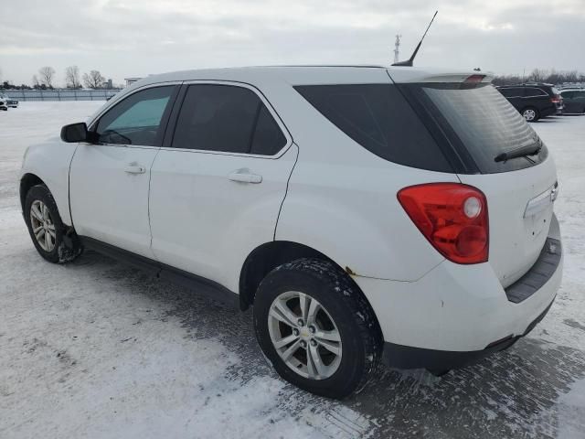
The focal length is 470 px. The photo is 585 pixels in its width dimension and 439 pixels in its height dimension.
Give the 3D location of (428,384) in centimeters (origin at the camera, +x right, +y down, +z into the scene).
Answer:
(76, 92, 263)

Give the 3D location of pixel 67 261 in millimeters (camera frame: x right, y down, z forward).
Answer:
(-2083, 384, 4363)

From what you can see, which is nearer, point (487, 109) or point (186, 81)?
point (487, 109)

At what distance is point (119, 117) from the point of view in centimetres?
364

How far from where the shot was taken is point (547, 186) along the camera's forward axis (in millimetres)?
2473

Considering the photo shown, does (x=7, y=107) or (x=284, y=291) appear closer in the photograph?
(x=284, y=291)

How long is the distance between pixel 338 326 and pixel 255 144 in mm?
1088

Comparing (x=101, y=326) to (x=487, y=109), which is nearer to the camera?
(x=487, y=109)

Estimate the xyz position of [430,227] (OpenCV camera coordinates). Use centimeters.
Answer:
(58, 3, 201)

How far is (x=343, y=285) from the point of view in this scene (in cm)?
225

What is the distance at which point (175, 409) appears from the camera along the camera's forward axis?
2.44 meters

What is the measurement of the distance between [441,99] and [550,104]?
20994 mm

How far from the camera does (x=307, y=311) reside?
2.43 meters

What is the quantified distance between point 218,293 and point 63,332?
1.16m

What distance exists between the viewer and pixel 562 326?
3254mm

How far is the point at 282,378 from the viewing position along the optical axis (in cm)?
267

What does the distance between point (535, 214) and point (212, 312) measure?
2.27 metres

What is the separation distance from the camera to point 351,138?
2275 millimetres

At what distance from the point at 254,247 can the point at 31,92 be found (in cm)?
6300

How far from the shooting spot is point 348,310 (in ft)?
7.27

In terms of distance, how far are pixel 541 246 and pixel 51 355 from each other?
2956 millimetres

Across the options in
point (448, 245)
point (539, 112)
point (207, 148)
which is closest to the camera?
point (448, 245)

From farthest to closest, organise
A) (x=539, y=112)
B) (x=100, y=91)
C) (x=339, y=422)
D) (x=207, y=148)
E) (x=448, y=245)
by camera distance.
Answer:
1. (x=100, y=91)
2. (x=539, y=112)
3. (x=207, y=148)
4. (x=339, y=422)
5. (x=448, y=245)
